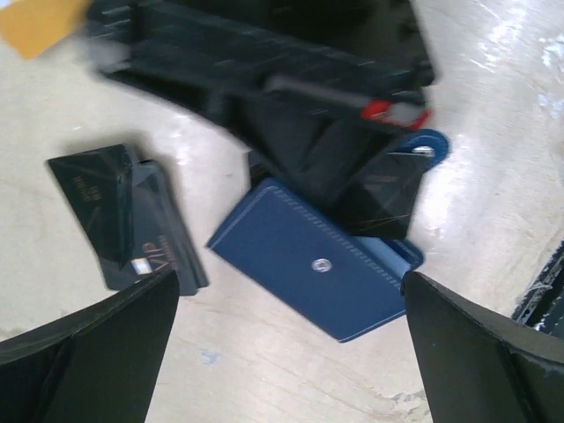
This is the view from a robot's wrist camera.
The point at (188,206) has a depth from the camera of 22.8 centimeters.
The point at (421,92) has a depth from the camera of 10.3 centimeters.
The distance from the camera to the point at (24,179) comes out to 24.1 centimeters.
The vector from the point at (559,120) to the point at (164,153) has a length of 20.2 centimeters.
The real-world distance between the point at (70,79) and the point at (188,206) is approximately 8.9 centimeters.
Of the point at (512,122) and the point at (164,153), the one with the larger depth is the point at (164,153).
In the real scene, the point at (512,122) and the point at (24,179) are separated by 27.6 centimeters, point to point.
